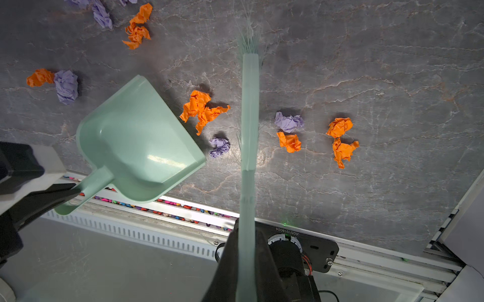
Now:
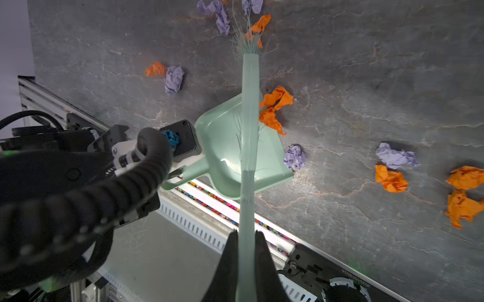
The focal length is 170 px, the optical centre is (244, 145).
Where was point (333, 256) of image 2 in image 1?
[266, 219]
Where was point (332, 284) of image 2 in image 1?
[269, 242]
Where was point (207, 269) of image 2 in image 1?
[165, 269]
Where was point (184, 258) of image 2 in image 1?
[140, 267]
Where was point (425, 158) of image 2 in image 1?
[311, 118]
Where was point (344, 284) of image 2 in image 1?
[278, 239]
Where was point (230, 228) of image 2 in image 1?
[175, 223]
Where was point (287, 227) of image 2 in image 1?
[224, 207]
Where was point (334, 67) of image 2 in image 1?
[223, 50]
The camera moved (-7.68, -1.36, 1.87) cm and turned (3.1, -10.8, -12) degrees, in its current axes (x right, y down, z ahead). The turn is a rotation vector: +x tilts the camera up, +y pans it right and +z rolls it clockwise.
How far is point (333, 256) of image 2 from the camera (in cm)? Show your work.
Same point in image 1: (266, 219)
Lens distortion: small, but non-square pixels can throw off triangulation
Depth by eye ≈ 28.1 cm
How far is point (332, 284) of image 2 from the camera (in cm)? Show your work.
Same point in image 1: (269, 242)
Lens distortion: small, but non-square pixels can throw off triangulation
Depth by eye ≈ 26.5 cm
